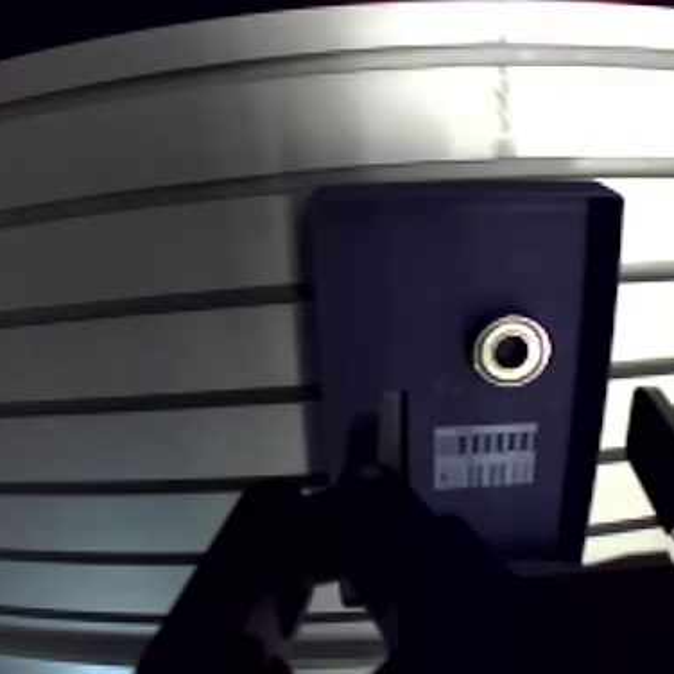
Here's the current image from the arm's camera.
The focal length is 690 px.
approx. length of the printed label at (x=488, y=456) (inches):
2.0
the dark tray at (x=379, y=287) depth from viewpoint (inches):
11.7
